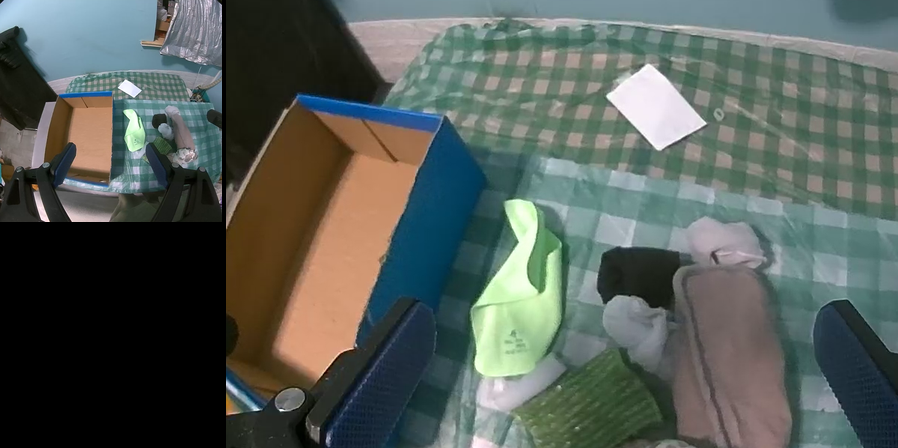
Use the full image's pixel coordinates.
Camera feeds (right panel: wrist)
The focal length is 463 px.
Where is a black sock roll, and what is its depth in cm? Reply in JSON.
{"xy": [638, 274], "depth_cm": 36.7}
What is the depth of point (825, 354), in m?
0.10
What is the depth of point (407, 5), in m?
1.01
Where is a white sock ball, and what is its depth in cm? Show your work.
Pixel: (638, 326)
Opposite edges: (603, 315), (665, 344)
Size in the image = √((665 − 603)² + (344 − 315)²) = 68 px
Real size ≈ 5.2 cm
Depth = focal length × real size / size in the image = 463 × 5.2 / 68 = 35.4 cm
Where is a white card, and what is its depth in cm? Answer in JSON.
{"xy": [657, 107], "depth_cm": 89.4}
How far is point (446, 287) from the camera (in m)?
0.42
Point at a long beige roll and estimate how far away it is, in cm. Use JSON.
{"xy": [730, 362], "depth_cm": 31.3}
